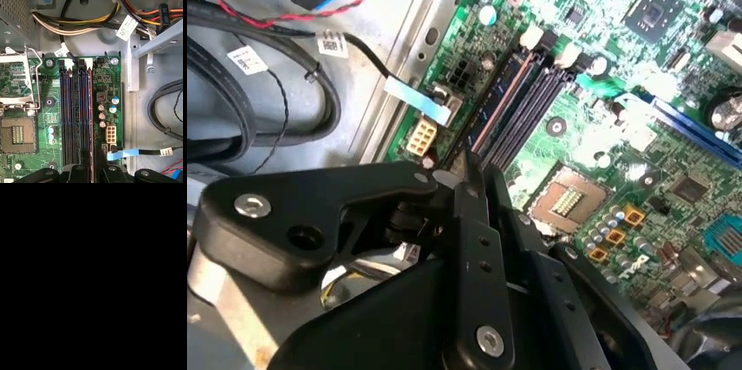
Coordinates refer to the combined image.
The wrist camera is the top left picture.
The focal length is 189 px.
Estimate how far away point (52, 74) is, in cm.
21.0
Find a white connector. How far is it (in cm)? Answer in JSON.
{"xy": [110, 133], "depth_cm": 20.2}
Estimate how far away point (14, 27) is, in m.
0.14
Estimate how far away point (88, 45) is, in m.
0.22
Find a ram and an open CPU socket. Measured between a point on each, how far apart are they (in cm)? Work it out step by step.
Ram: at (91, 123), depth: about 19.4 cm
Open CPU socket: at (17, 132), depth: about 21.3 cm
Offset across the image: about 8.4 cm
Depth offset = 21.3 - 19.4 = 1.9 cm
Straight-line distance = sqrt(offset across the image^2 + depth offset^2) = sqrt(8.4^2 + 1.9^2) = 8.6 cm
